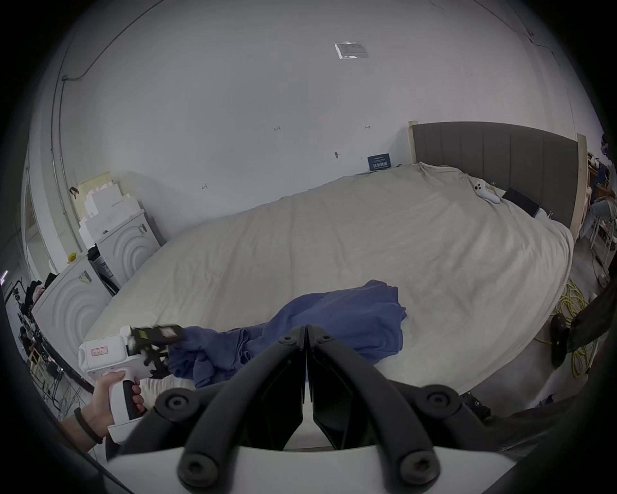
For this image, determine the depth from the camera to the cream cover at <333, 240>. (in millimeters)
Somewhere near 528 mm.
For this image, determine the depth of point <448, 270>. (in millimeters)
Somewhere near 305 mm.
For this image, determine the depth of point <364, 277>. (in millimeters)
Somewhere near 374 mm.
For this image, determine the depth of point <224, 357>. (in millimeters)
Somewhere near 241 mm.
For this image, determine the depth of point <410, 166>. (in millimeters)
Somewhere near 1013 mm.
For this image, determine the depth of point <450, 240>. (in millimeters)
Somewhere near 375 mm.
